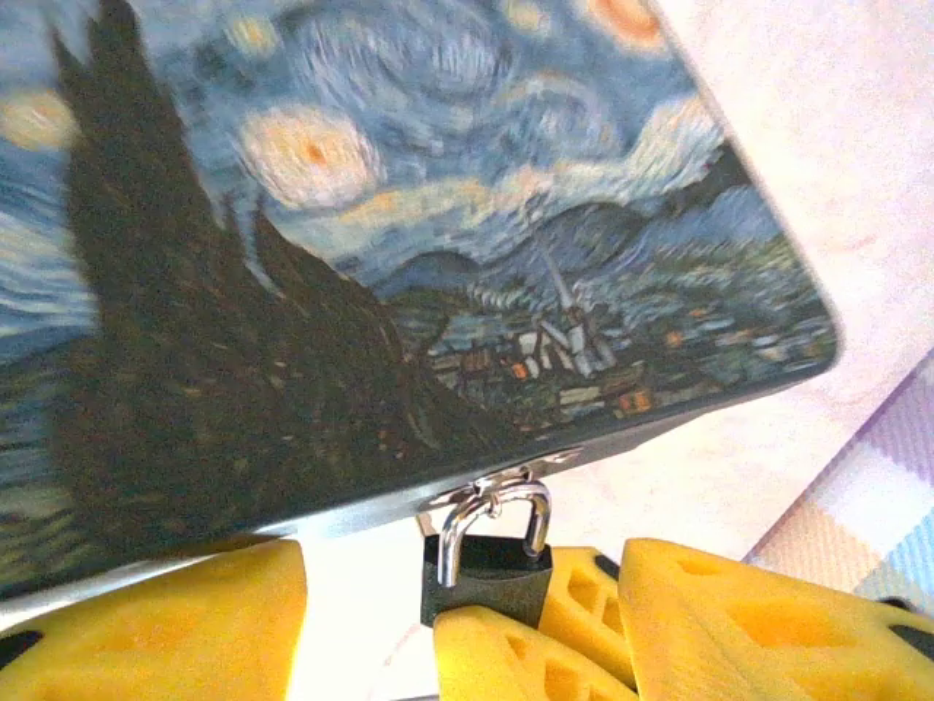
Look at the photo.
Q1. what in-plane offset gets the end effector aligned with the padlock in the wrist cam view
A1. right: 0.9 cm, down: 3.4 cm

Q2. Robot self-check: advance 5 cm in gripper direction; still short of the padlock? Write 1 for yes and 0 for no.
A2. 0

